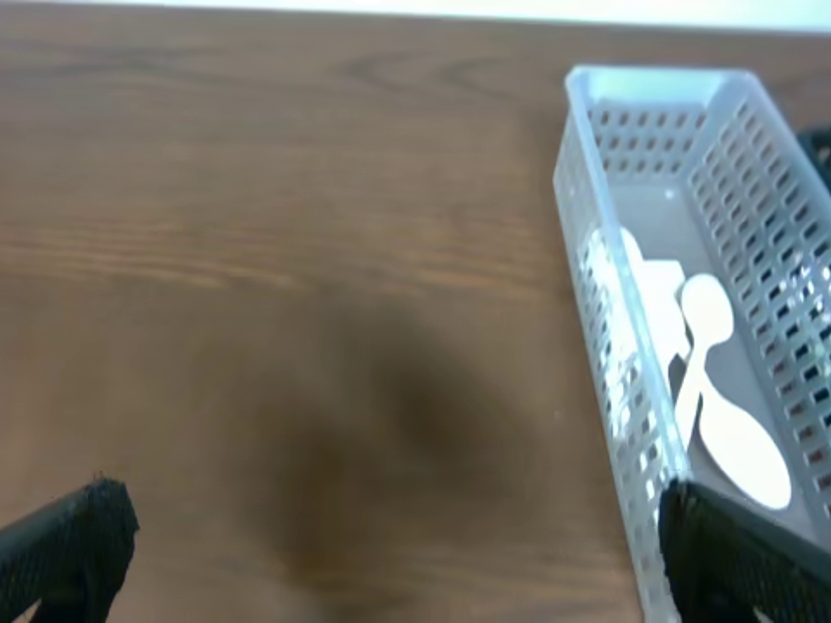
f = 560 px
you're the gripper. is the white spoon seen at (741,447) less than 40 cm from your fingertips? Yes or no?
Yes.
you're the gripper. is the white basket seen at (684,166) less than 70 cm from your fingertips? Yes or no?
Yes.
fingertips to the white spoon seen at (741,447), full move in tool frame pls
20.0 cm right, then 13.5 cm down, then 18.0 cm forward.
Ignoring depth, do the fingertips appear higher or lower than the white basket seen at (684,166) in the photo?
Lower.
